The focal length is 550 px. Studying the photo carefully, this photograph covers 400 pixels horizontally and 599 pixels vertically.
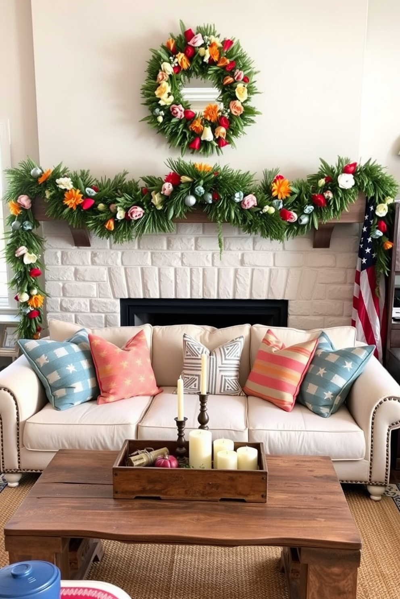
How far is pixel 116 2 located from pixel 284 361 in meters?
2.36

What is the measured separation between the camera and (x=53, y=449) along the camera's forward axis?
267 centimetres

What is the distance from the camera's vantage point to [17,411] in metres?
2.70

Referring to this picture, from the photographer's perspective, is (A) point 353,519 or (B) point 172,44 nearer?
(A) point 353,519

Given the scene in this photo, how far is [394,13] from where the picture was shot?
3381mm

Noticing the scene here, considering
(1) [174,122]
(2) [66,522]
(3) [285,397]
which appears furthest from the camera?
(1) [174,122]

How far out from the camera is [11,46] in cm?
354

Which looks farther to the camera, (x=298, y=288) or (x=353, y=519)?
(x=298, y=288)

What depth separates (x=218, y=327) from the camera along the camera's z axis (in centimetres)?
385

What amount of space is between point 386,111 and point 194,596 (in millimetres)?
2967

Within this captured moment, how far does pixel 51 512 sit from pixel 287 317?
2.18 metres

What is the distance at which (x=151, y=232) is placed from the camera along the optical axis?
11.1 feet

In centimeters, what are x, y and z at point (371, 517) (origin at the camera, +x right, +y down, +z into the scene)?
(80, 101, 253)

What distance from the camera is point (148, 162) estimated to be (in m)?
3.45

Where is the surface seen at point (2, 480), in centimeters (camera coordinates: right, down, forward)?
(-104, 95, 287)

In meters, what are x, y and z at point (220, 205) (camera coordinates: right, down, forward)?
(0.12, -0.55, 3.22)

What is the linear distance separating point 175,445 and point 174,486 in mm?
237

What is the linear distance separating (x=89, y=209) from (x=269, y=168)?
114 cm

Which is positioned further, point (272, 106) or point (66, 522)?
point (272, 106)

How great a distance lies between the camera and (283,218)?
3.25 metres

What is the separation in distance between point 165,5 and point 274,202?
136 cm

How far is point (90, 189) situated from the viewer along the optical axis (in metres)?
3.27

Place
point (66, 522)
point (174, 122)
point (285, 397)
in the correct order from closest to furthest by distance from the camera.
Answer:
point (66, 522), point (285, 397), point (174, 122)
